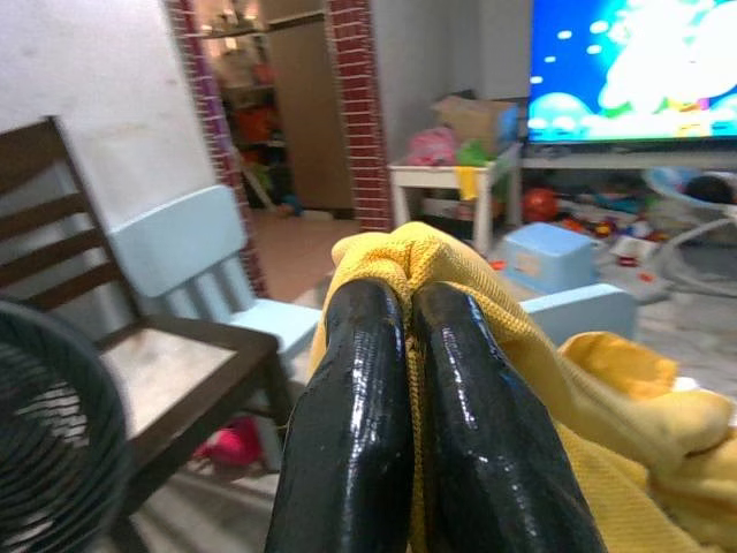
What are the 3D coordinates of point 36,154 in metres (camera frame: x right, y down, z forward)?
(-0.641, -0.232, 0.879)

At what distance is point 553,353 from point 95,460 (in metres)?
0.398

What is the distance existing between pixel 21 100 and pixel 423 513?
3.683ft

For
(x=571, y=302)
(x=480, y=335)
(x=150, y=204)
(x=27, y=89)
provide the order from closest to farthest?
(x=480, y=335) → (x=571, y=302) → (x=27, y=89) → (x=150, y=204)

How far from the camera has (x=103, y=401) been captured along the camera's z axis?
38.6cm

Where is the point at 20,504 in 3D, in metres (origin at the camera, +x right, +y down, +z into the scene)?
(-0.265, 0.171, 0.349)

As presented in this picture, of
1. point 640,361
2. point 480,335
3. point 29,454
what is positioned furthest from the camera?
point 29,454

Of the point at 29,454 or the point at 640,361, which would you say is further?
the point at 29,454

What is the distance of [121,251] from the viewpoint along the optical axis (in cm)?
103.3

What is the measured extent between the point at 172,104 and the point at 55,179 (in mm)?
347

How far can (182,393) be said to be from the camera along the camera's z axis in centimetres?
79.7

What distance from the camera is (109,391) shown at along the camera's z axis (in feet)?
1.279

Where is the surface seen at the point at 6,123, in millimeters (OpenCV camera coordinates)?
(-688, -287, 867)

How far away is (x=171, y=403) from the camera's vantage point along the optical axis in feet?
2.548

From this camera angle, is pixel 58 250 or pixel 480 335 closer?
pixel 480 335

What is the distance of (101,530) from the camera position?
1.244 feet

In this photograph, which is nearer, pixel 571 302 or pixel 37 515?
pixel 37 515

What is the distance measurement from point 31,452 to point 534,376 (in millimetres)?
401

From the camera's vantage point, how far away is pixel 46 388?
365 millimetres

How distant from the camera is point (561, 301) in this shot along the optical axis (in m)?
0.511

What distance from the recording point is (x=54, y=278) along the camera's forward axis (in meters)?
0.939

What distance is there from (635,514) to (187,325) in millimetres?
986
